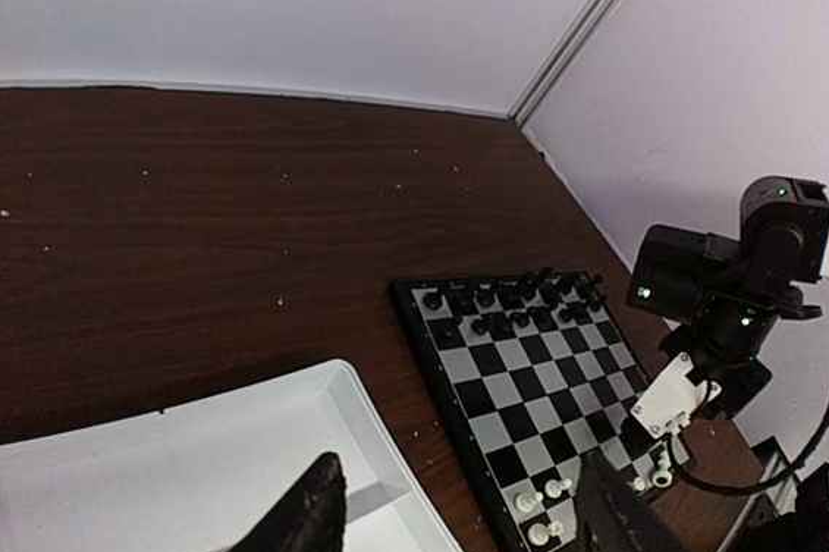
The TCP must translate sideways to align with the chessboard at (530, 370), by 2.5 inches to the right.
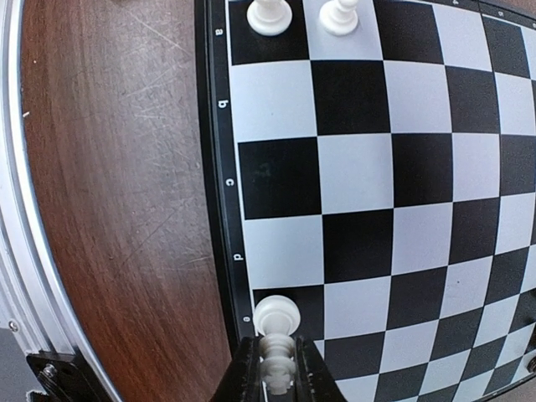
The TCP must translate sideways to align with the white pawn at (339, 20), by 1.0 inches to the right.
